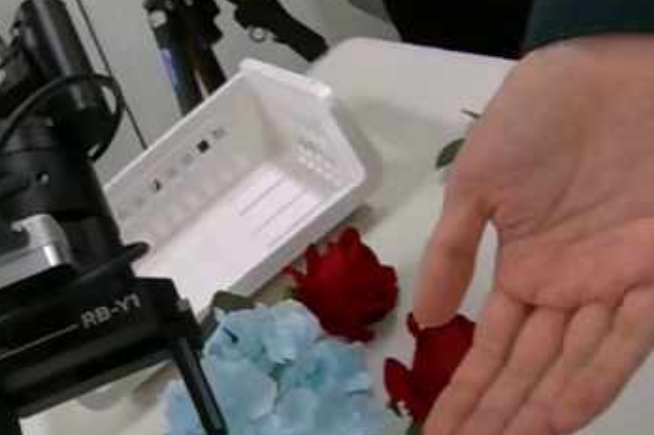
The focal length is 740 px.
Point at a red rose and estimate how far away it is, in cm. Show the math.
Location: (345, 289)
Endpoints: (310, 247), (378, 320)
Span in pixels = √((378 − 310)² + (320 − 247)²) = 100 px
True span ≈ 8.3 cm
Distance = focal length × true span / span in pixels = 740 × 8.3 / 100 = 61.4 cm
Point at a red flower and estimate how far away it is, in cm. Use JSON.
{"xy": [434, 364], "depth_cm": 44.3}
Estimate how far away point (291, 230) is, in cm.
76.2
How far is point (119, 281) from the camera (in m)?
0.337
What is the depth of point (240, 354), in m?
0.521
